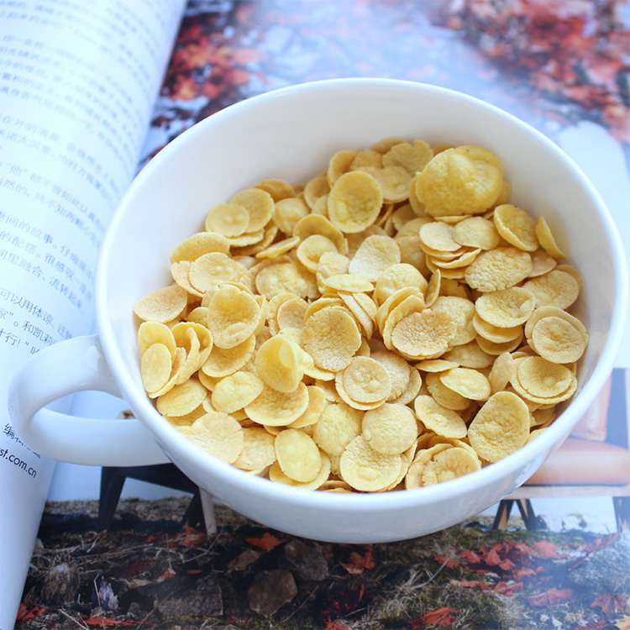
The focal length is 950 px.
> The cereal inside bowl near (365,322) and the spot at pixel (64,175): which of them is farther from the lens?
That's the spot at pixel (64,175).
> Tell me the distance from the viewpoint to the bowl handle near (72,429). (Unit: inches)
It's roughly 8.1 inches from the lens.
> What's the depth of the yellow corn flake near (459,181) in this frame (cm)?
About 23.0 centimetres.
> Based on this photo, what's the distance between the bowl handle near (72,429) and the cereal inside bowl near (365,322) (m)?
0.069 metres
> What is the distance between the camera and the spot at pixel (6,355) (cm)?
About 22.6 centimetres.
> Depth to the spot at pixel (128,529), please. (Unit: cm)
Its depth is about 23.2 centimetres.
